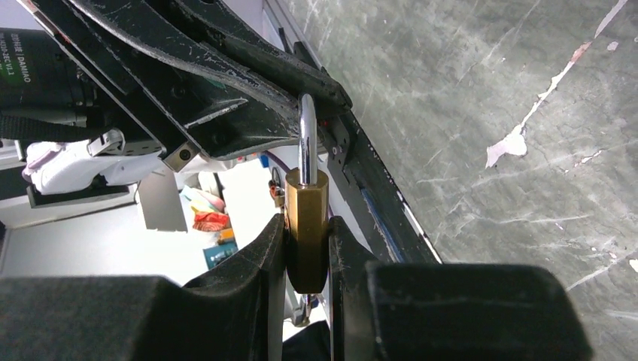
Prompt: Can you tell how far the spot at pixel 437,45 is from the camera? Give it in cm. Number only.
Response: 22.5

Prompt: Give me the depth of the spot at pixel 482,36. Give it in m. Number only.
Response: 0.190

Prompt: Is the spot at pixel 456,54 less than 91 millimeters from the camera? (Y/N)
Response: N

